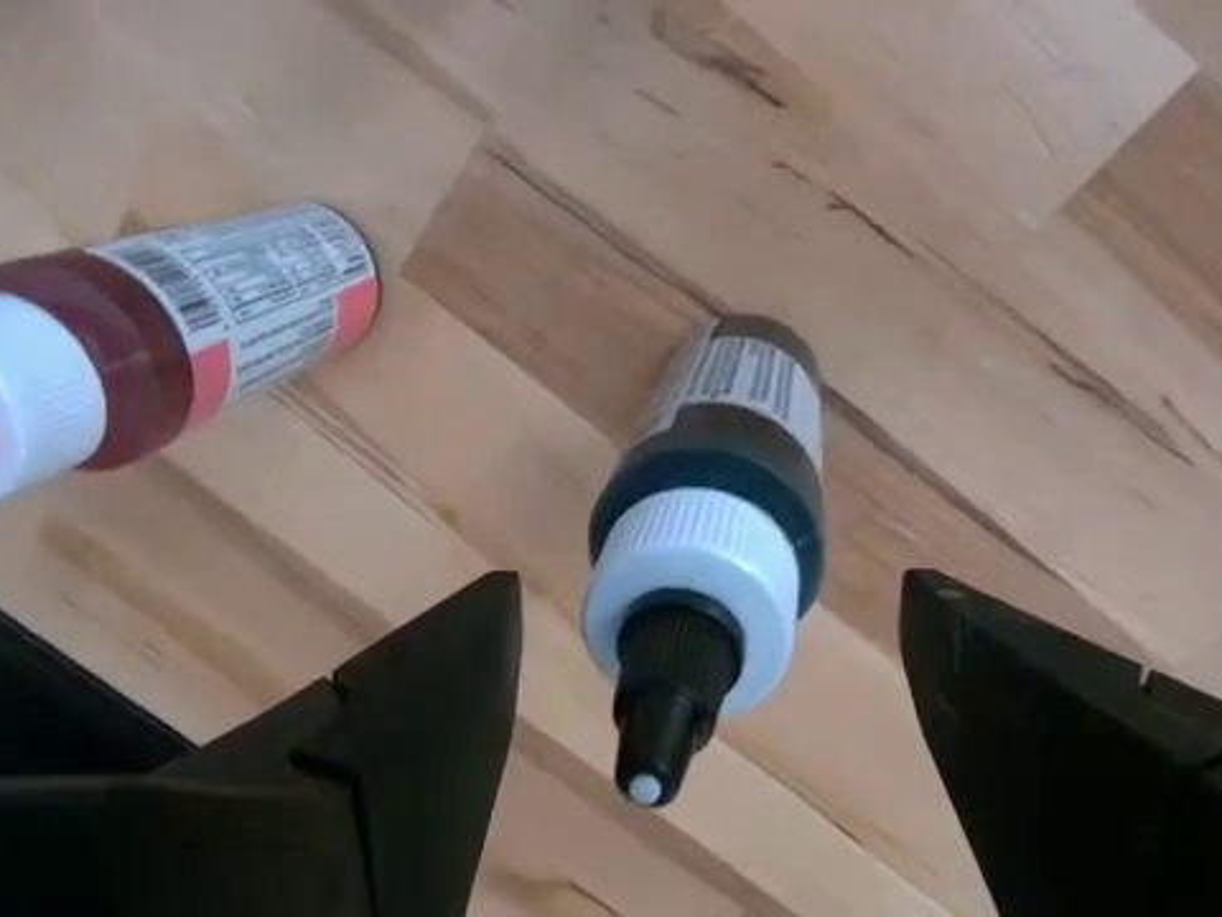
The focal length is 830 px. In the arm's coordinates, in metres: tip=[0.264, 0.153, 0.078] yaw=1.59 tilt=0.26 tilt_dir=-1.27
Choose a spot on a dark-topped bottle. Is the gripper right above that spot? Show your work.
Dark-topped bottle: at (711, 531)
Where the gripper would land: (722, 605)
Offset right in the picture ≈ -0.002 m
Offset up in the picture ≈ 0.012 m
Picture right, in the arm's axes = (cos(yaw), sin(yaw)) = (cos(1.59), sin(1.59)) = (-0.019, 1.000)
Picture up, in the arm's axes = (-sin(yaw), cos(yaw)) = (-1.000, -0.019)
Move = offset right × picture right + offset up × picture up = -0.002 × (-0.019, 1.000) + 0.012 × (-1.000, -0.019) = (-0.012, -0.002) m
Goal = tip + move = (0.264, 0.153) + (-0.012, -0.002) = (0.252, 0.151) m
Length of the move = √((-0.012)² + (-0.002)²) = 0.012 m
Lined up (within 0.02 m)? 0.012 < 0.02, so yes
